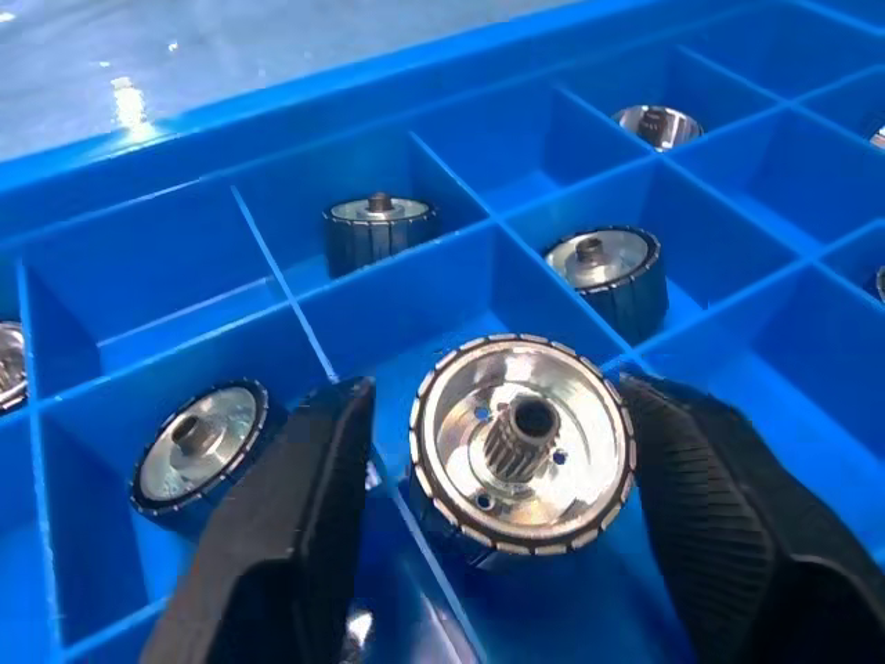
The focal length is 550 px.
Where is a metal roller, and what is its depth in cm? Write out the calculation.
Location: (520, 432)
Endpoints: (411, 450), (635, 450)
Span in pixels = 635 - 411 = 224 px
Physical span ≈ 3.9 cm
Depth = focal length × physical span / span in pixels = 550 × 3.9 / 224 = 9.6 cm
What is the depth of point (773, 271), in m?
0.143
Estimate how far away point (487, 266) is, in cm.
15.3
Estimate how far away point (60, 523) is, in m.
0.098
